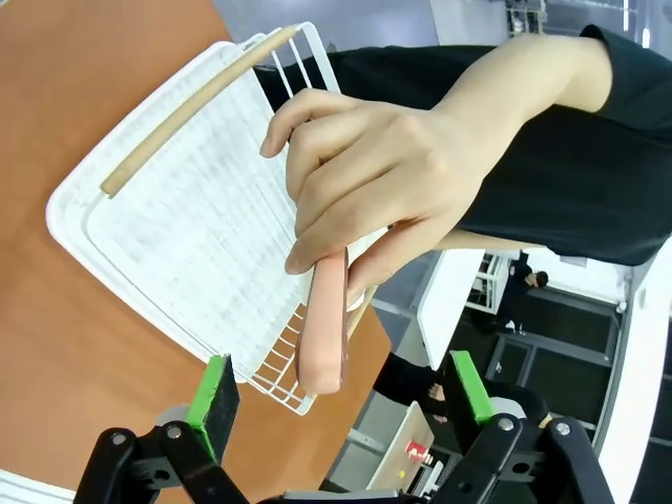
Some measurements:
(1) Of the point at (642, 380) and the point at (349, 145), which sits deeper in the scene?
Solution: point at (642, 380)
(2) Tell me the distance from the viewpoint to the point at (633, 340). [centimetres] A rough figure will do.
Solution: 358
(3) Measure how far the point at (633, 340) and the point at (429, 475) are from each other. [centimetres] A rough figure will do.
Solution: 296
(4) Under 230cm from the camera, the point at (616, 361)? (Y/N)
Solution: N
(5) The point at (621, 459) or the point at (473, 333), which one's closer?
Solution: point at (621, 459)
(6) Tell me how far into the scene the point at (429, 475) sits, measured from the camera. [centimetres] A rough figure will do.
Solution: 340
